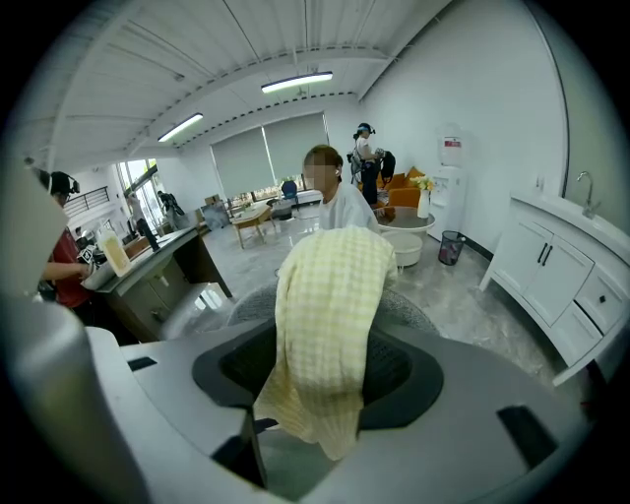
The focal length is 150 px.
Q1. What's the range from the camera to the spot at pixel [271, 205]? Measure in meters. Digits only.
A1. 3.67

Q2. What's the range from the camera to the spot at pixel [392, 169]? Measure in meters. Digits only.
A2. 2.00

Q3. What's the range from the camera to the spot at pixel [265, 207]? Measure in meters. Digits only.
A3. 2.60

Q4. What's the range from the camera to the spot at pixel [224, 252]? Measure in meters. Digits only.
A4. 2.37

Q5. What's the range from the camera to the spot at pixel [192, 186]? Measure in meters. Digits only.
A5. 3.79

